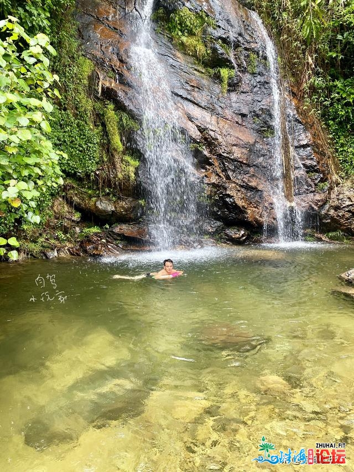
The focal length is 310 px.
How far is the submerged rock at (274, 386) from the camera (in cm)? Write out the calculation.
Opposite edges: (257, 385), (290, 385)
Physical span: about 32.1 cm
Apparent span = 290 - 257 = 33 px
Depth = focal length * physical span / apparent span = 310 * 32.1 / 33 = 301.5 cm
